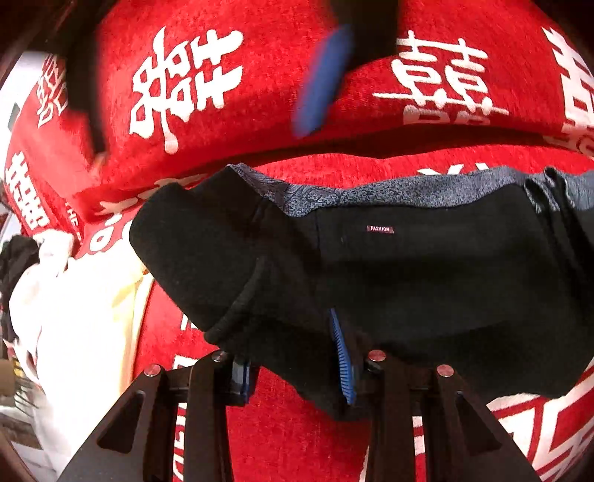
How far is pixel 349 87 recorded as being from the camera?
195mm

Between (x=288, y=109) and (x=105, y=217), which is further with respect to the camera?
(x=105, y=217)

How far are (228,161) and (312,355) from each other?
0.29m

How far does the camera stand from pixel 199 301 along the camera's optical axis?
2.89 inches

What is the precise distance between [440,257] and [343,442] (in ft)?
0.48

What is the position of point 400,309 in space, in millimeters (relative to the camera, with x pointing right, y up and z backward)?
(65, -36, -134)

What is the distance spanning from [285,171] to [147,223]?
22.1 cm

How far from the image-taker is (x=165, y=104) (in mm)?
215

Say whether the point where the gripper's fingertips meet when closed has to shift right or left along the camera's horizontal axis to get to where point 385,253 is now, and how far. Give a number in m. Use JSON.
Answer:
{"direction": "right", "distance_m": 0.063}

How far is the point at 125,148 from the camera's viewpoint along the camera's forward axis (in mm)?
250

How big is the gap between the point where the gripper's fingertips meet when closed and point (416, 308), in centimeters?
7.6

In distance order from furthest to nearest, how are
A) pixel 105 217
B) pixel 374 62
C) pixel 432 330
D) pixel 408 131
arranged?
pixel 105 217 > pixel 408 131 > pixel 374 62 > pixel 432 330

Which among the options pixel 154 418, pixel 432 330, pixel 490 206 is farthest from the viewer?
pixel 490 206

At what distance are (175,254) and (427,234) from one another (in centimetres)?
16.6

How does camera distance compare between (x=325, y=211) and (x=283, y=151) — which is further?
(x=283, y=151)

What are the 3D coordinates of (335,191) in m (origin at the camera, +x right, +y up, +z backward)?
(0.029, 0.049, -0.179)

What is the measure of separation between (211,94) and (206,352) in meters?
0.27

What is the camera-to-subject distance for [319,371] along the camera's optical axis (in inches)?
3.53

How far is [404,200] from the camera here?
171 mm

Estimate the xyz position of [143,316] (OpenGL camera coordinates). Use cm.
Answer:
(-16.1, -6.6, -19.1)

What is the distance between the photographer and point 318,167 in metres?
0.26

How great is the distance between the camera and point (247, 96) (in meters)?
0.21

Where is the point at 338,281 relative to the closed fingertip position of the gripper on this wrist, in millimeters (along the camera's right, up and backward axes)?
(27, 16, -21)

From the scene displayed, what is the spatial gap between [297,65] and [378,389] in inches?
11.13

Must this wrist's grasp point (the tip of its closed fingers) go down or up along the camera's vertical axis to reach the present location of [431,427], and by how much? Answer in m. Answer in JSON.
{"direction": "down", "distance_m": 0.024}

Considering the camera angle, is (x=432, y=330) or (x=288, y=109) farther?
(x=288, y=109)

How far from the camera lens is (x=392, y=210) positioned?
0.17m
